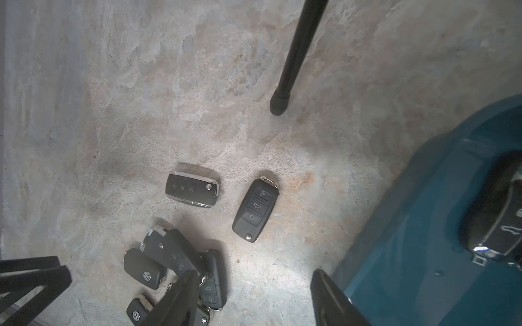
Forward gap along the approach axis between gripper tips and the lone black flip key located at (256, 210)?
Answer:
Around 3.9 inches to go.
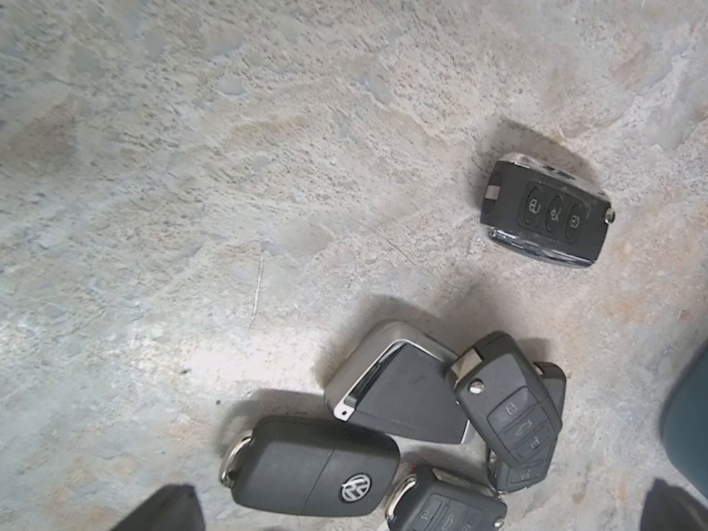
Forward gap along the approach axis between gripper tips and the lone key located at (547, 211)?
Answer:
Around 4.1 inches to go.
